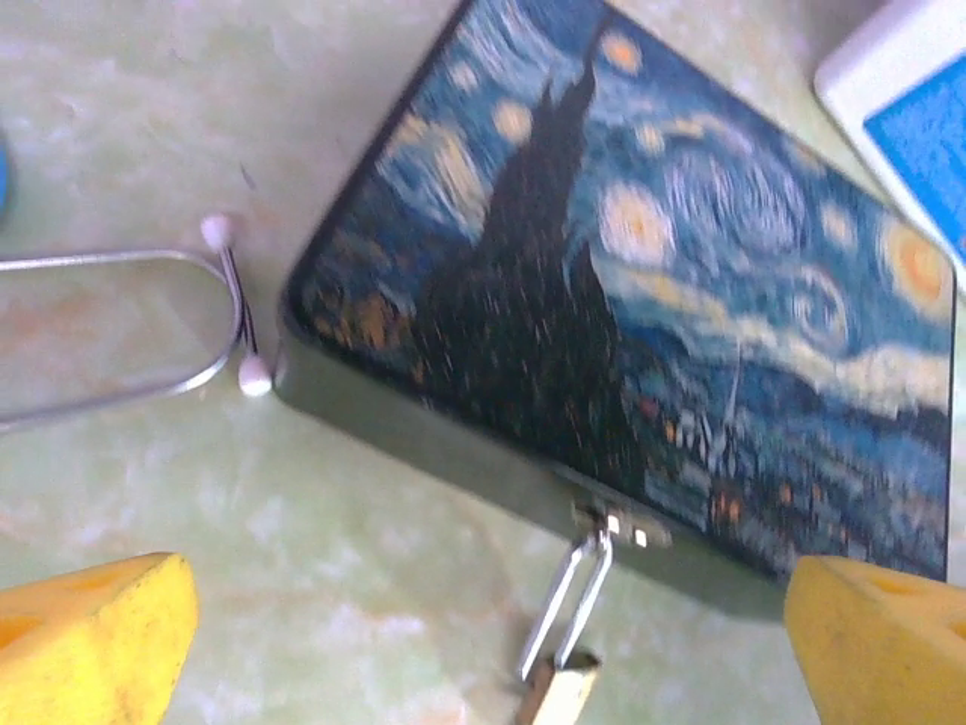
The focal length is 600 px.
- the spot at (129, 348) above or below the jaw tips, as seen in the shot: above
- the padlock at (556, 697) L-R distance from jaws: right by 2.4 centimetres
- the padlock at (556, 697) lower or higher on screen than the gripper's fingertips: lower
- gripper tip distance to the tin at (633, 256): 12.9 centimetres
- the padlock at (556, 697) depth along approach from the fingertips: 5.8 centimetres
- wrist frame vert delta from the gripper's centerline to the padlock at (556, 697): down by 13.5 centimetres
